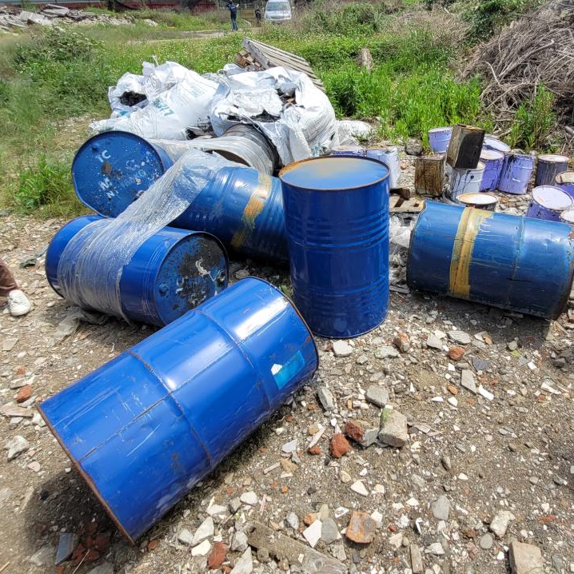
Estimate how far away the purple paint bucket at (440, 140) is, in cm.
505.5
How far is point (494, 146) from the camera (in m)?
4.680
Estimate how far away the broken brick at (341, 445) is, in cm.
206.4
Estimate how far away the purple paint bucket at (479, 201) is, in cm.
344.7
